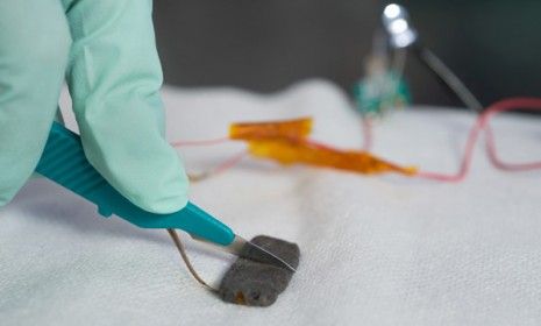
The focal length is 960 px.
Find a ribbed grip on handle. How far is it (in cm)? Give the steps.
Pixel: (108, 199)
Edges: (43, 153), (227, 243)
Size in pixels = √((227 - 43)² + (243 - 153)²) = 205 px
Physical size ≈ 5.7 cm
Depth = focal length × physical size / size in pixels = 960 × 5.7 / 205 = 26.7 cm
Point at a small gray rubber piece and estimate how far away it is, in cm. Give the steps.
Pixel: (260, 274)
Edges: (225, 300), (296, 245)
Size in pixels = √((296 - 225)² + (300 - 245)²) = 90 px
Physical size ≈ 2.5 cm
Depth = focal length × physical size / size in pixels = 960 × 2.5 / 90 = 26.7 cm
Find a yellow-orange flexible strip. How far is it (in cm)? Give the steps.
Pixel: (306, 150)
Edges: (229, 129), (413, 174)
Size in pixels = √((413 - 229)² + (174 - 129)²) = 189 px
Physical size ≈ 6.5 cm
Depth = focal length × physical size / size in pixels = 960 × 6.5 / 189 = 33.0 cm
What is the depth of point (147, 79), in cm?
26.9
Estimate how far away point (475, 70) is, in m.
0.43
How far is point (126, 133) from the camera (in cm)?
26.2
